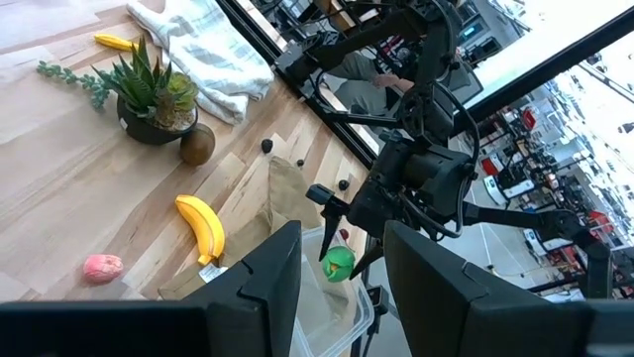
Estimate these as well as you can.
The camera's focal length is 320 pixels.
If a marble started at the banana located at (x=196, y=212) and rolled straight toward the left edge of the photo, would it cross the photo's centre line?
[a] no [b] yes
Answer:
a
Which side of the gripper, left or right, faces toward the banana in the camera image?
[a] left [b] right
Answer:
a
Which of the gripper's sides, right or left, faces the brown kiwi from the wrist camera's view?
[a] left [b] right
Answer:
a
If this photo were mirrored left to right, would the brown kiwi end up on the left half?
[a] no [b] yes
Answer:
a
Cropping in from just one edge, from which edge, top or bottom, would the banana survive longer than the brown kiwi?
[a] bottom [b] top
Answer:
b
